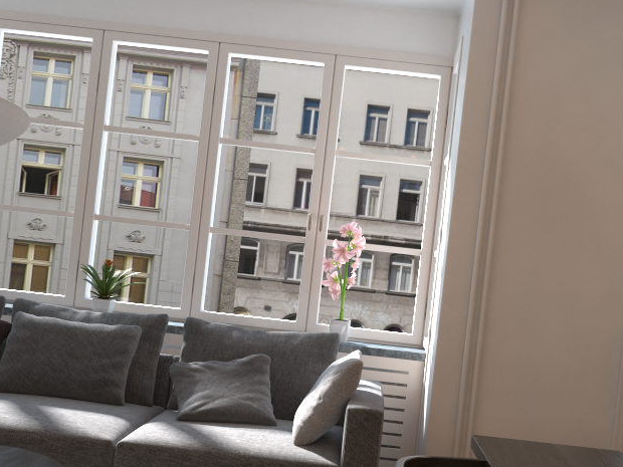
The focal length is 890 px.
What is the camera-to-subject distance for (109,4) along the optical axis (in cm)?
540

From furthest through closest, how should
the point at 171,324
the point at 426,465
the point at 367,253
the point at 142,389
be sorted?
the point at 367,253
the point at 171,324
the point at 142,389
the point at 426,465

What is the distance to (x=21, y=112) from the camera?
307 cm

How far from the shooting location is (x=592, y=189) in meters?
4.21

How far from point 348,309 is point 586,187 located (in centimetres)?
5491

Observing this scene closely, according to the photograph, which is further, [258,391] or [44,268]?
[44,268]

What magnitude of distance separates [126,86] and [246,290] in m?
16.2

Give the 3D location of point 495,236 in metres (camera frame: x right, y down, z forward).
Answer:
(0.89, 0.01, 4.24)

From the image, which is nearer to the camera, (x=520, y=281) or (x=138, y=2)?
(x=520, y=281)

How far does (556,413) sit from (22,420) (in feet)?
7.99

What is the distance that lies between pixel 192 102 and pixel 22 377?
5810 cm

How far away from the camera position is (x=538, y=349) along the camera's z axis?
4.20 meters

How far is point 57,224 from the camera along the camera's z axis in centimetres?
6194

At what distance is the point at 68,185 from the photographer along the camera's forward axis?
62124 millimetres

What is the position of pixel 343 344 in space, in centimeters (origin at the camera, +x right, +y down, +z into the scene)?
(18, 62, 489)

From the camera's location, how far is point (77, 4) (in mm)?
5409

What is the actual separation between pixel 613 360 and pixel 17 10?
393 centimetres

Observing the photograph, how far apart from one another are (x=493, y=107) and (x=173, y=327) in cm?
212

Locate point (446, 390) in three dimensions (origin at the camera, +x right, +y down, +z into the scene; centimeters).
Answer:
(65, 75, 422)

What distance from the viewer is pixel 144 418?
4.30 m

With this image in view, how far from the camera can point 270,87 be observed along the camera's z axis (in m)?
61.5

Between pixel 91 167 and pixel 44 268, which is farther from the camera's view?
pixel 44 268

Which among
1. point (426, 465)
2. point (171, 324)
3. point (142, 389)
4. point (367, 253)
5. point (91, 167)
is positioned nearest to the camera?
point (426, 465)
